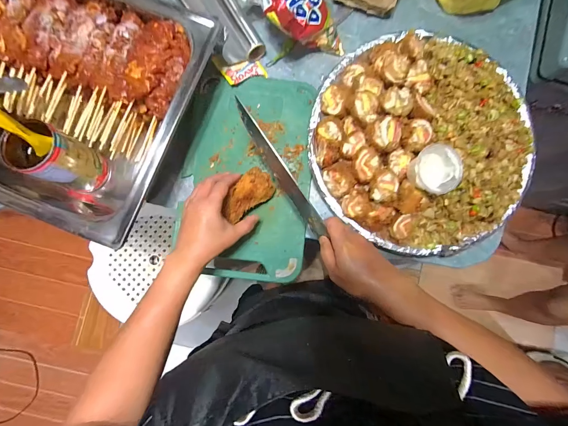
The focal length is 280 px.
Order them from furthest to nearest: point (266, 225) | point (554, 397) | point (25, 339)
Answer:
point (25, 339) → point (266, 225) → point (554, 397)

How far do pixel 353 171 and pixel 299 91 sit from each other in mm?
178

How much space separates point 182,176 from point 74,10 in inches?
11.59

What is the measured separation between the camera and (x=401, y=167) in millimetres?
423

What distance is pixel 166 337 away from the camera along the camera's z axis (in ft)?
1.069

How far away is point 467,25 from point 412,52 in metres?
0.156

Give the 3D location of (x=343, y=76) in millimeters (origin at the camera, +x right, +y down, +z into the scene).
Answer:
(98, -224, 456)

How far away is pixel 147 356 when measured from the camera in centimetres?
30.6

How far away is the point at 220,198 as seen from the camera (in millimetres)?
372

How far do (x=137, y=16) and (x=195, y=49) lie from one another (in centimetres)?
11.6

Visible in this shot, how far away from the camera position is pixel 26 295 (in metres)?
1.231

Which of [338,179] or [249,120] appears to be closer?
[249,120]

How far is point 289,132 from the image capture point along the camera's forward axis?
1.560 ft

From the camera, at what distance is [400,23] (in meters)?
0.492

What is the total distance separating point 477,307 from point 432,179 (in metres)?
1.123

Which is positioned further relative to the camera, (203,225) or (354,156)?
(354,156)

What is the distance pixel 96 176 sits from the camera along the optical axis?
44.4 cm

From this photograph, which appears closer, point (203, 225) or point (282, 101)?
point (203, 225)

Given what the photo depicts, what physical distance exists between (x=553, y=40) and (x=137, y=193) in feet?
2.329

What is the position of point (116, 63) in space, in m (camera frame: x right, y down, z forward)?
(-0.241, -0.215, 0.401)

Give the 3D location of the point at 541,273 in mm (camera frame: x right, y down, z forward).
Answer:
(1062, 247, 1146)

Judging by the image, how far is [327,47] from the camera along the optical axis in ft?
1.573

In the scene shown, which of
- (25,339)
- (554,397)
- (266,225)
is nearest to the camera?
(554,397)
